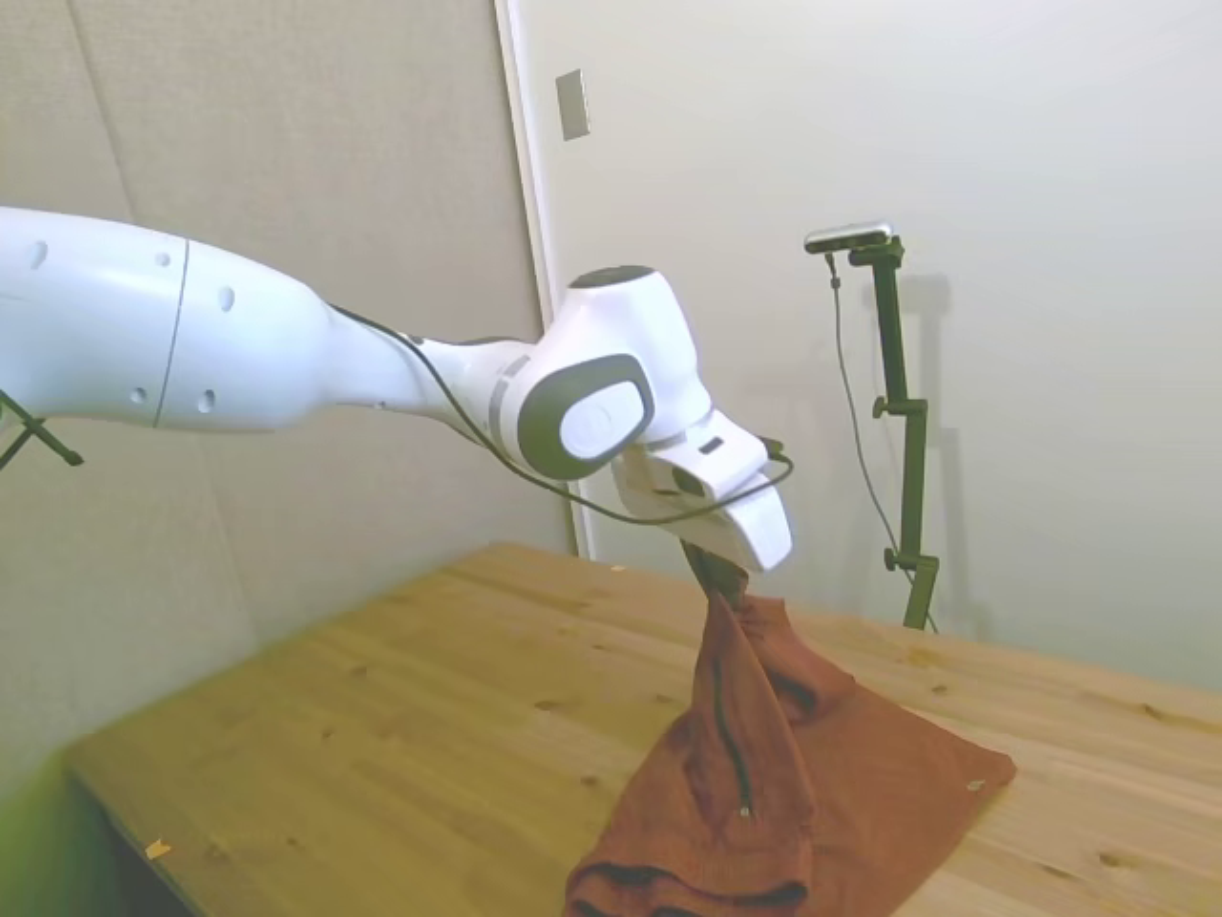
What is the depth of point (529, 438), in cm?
53.7
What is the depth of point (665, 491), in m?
0.65
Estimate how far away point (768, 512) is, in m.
0.60
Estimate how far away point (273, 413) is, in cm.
43.8
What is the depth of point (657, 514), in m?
0.71
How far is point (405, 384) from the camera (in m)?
0.59
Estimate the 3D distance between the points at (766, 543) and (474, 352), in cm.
28.1
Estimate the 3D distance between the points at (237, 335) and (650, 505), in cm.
40.5
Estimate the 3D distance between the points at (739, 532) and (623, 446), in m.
0.12
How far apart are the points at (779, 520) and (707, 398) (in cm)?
11.5
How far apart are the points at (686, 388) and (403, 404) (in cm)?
22.2
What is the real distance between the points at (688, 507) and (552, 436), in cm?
17.5
